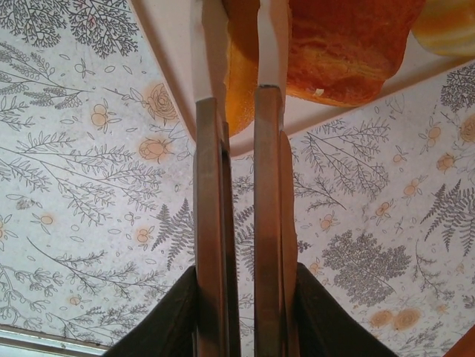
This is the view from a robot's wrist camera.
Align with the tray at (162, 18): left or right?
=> Left
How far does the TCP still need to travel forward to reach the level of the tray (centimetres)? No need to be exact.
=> 15cm
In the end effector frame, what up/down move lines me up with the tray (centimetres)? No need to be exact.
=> Up: 8cm
